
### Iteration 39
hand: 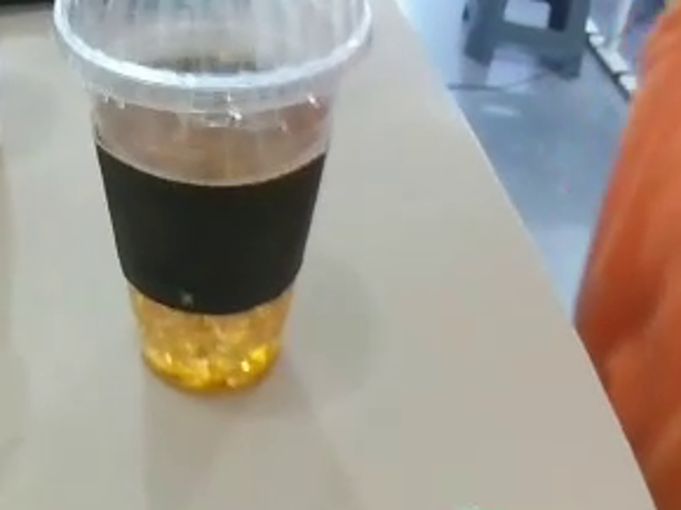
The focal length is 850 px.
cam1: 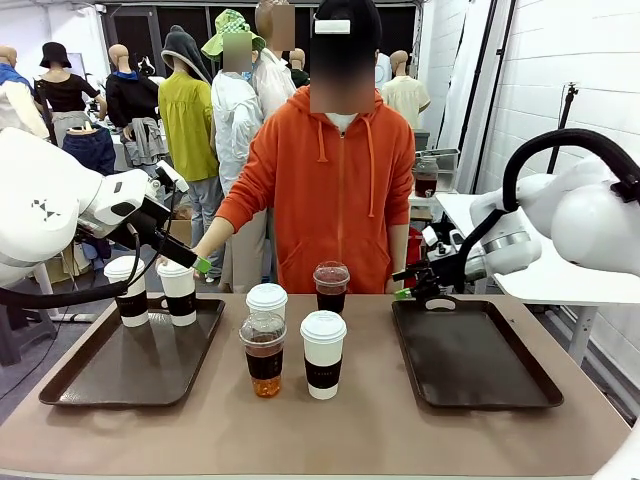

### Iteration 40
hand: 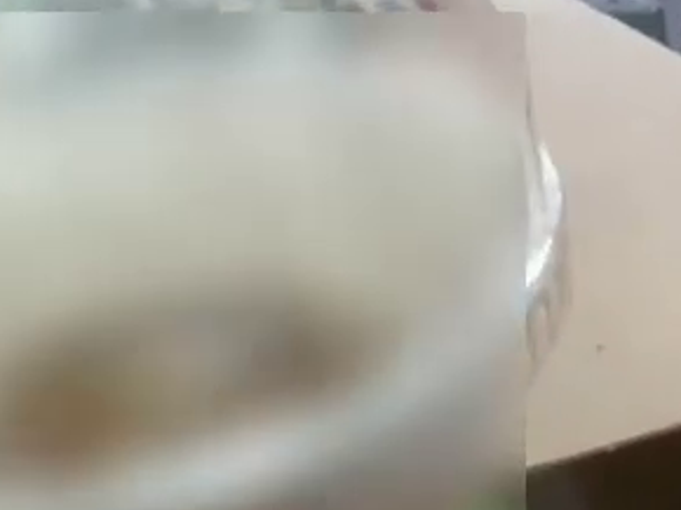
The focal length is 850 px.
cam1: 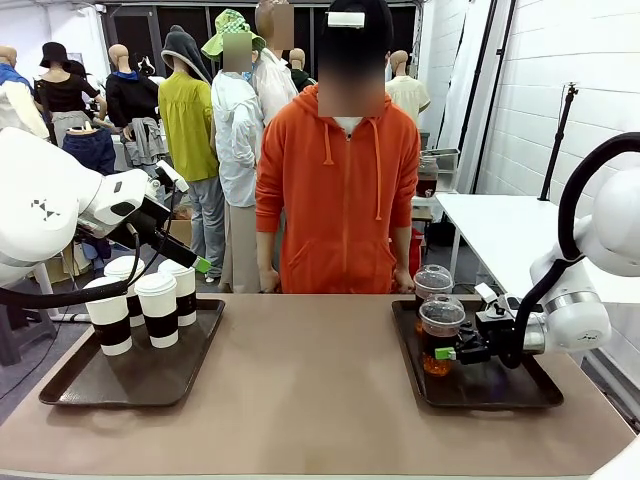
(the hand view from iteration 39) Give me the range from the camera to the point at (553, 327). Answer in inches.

14.2

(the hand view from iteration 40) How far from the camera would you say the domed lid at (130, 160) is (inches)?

3.2

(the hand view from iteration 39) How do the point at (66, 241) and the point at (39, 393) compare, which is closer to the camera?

point at (39, 393)

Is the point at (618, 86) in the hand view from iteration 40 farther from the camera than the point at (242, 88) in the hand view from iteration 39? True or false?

True.

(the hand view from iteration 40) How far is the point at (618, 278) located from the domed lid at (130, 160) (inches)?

11.1

